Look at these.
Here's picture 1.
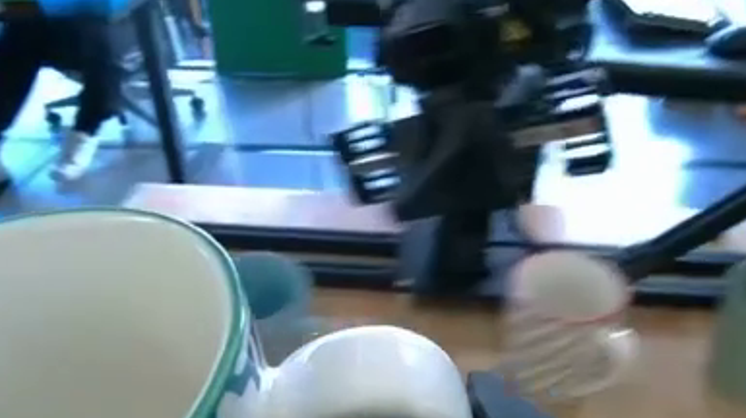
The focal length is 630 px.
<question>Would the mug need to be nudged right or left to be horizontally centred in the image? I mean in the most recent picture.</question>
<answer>Left.</answer>
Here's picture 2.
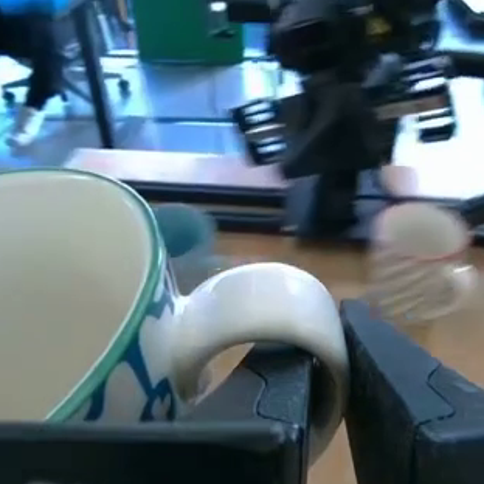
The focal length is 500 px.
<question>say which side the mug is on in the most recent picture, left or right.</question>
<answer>Right.</answer>
